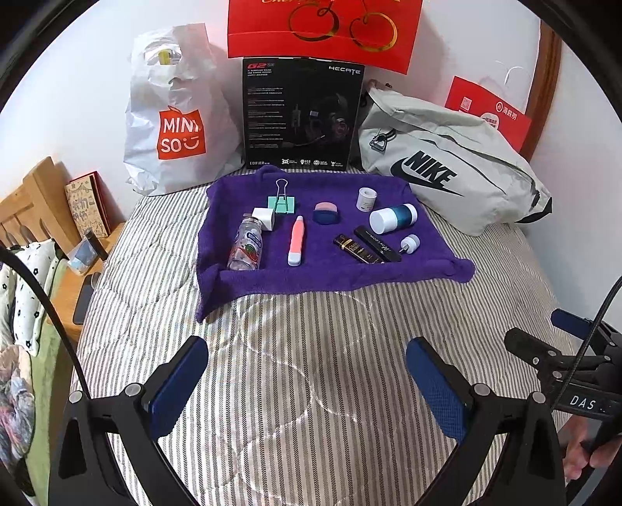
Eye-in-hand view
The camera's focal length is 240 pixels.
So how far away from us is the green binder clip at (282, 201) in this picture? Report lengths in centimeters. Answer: 35.6 centimetres
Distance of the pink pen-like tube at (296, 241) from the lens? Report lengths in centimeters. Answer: 31.4 centimetres
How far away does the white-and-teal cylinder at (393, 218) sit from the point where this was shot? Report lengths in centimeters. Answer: 32.9 centimetres
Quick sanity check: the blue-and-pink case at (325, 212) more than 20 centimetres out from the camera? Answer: Yes
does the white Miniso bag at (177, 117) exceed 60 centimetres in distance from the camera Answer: No
